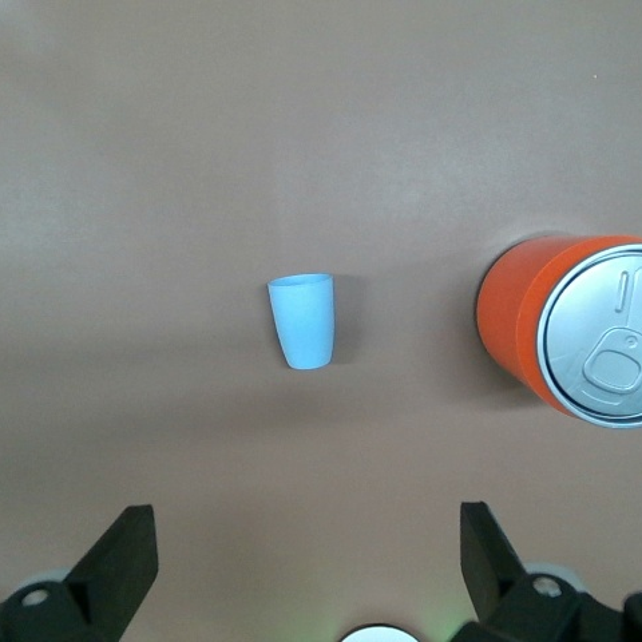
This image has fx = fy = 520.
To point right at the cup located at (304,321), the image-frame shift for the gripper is up.
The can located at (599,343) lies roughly 374 mm from the fingertips.
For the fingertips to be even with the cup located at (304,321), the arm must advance 441 mm.
